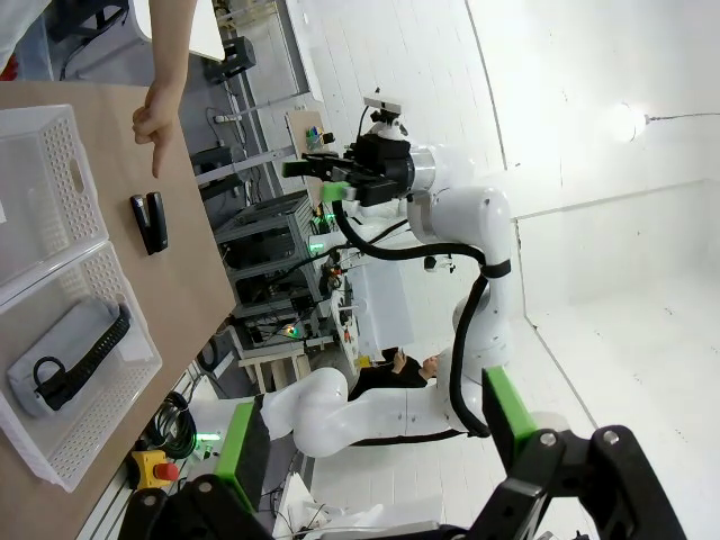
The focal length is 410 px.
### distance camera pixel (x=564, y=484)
91 millimeters

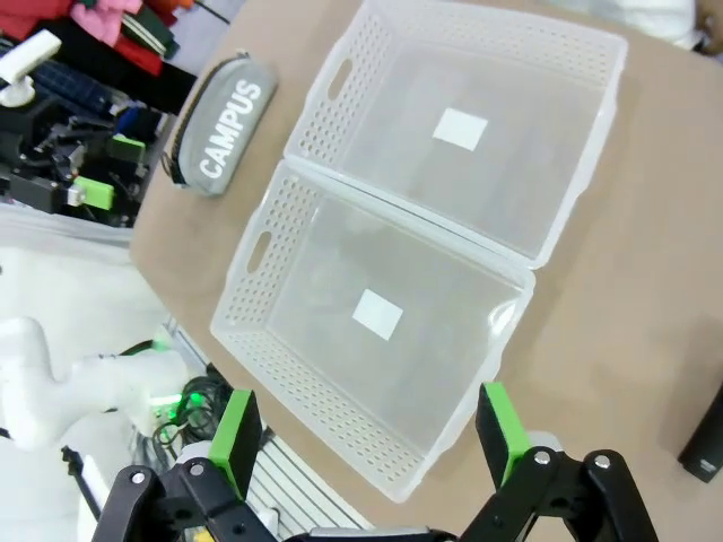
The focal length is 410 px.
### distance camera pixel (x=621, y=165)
304 millimeters

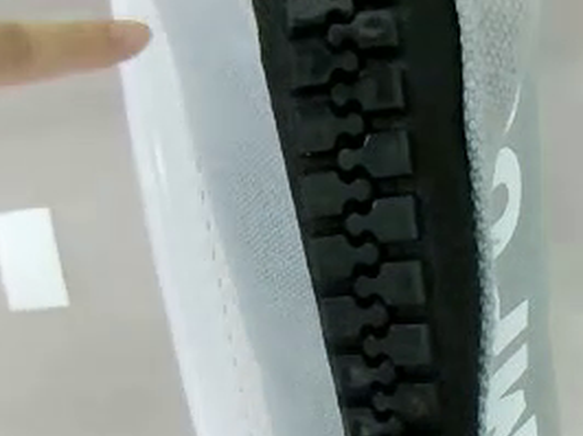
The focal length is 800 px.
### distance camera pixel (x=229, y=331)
333 millimeters

